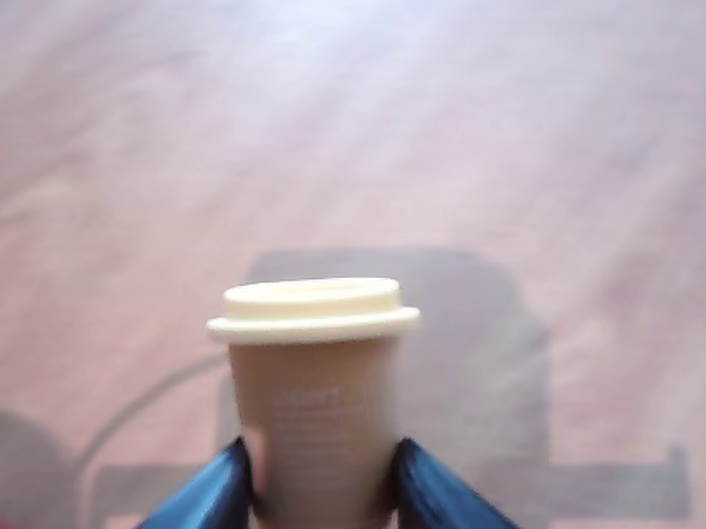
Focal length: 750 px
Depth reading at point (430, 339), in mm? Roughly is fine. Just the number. 267
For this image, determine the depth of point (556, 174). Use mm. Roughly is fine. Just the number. 294
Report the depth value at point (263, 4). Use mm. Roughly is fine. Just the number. 335
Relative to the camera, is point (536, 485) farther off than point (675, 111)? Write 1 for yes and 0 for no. 0
